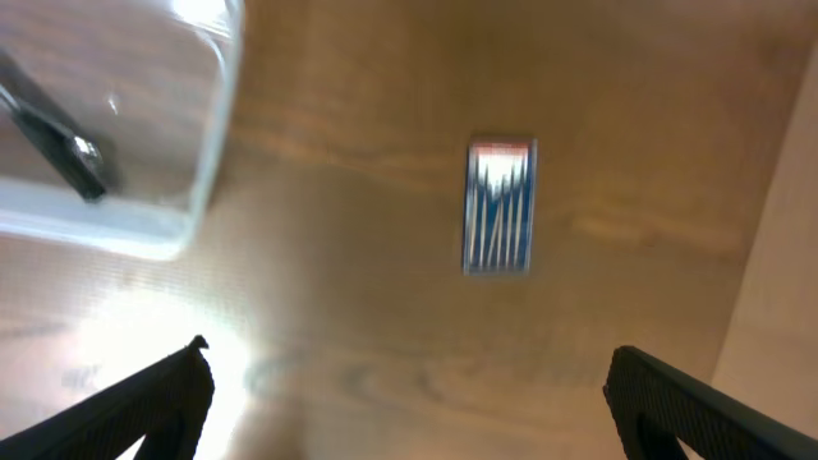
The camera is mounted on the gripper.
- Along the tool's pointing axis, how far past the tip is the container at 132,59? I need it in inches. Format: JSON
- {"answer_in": 11.1}
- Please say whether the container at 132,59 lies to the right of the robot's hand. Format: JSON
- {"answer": false}
